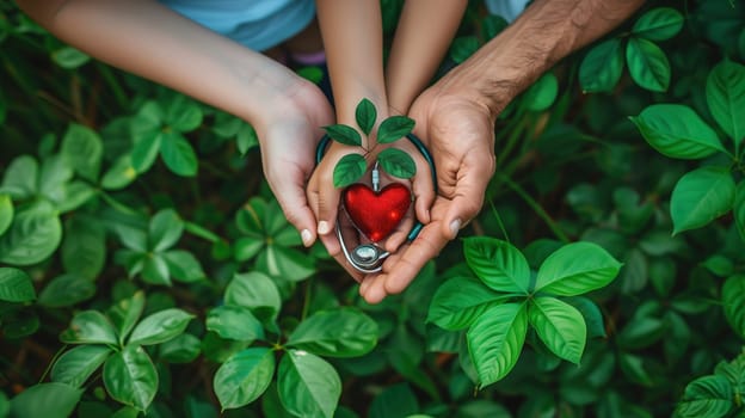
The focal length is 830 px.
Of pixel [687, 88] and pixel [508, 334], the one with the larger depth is pixel [687, 88].
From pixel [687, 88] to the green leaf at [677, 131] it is 152 mm.
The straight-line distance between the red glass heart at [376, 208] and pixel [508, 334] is 147 mm.
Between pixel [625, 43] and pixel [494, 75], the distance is 118 mm.
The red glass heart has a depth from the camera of 663 mm.
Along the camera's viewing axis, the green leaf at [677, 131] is 646 mm out.
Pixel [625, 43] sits 727 mm from the camera.
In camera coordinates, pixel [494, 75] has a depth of 723 mm.
